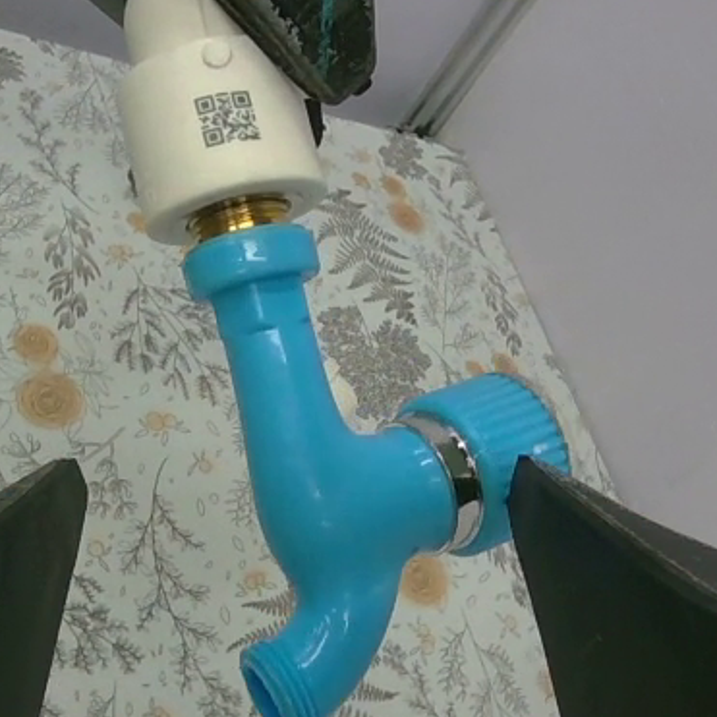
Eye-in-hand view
The white fitting at pixel (217, 122) within 3.1 centimeters of the fingers' ends? Yes or no?
Answer: no
Fingertips to the blue faucet at pixel (350, 503), what's the distance (cm)?
Answer: About 1.5 centimeters from the blue faucet at pixel (350, 503).
